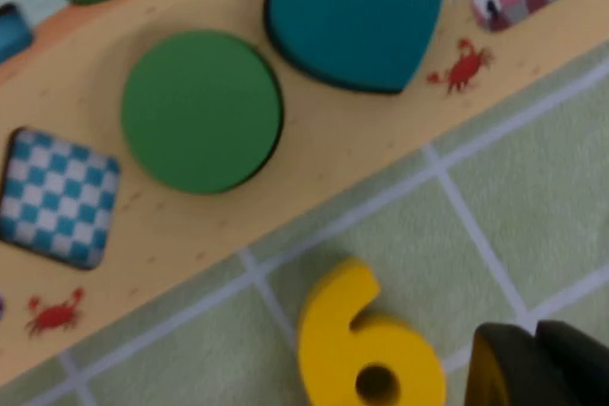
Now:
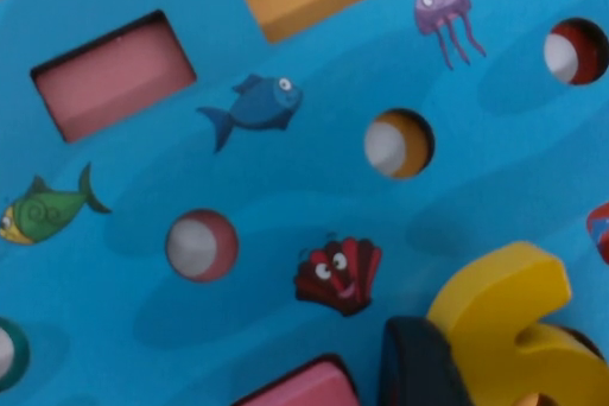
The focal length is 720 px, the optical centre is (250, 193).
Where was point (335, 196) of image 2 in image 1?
out of view
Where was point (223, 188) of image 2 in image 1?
out of view
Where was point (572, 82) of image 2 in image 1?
out of view
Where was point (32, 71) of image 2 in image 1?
out of view
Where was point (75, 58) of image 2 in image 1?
out of view
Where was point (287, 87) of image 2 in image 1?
out of view
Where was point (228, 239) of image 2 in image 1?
out of view
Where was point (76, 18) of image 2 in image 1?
out of view
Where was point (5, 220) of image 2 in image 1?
out of view
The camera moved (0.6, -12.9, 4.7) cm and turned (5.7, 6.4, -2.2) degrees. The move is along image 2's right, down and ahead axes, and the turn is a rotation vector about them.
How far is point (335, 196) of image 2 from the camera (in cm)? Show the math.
Match in image 1: out of view, so can't triangulate
Depth by eye ≈ 13.2 cm
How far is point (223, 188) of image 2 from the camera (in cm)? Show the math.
Match in image 1: out of view, so can't triangulate
Depth by eye ≈ 13.0 cm
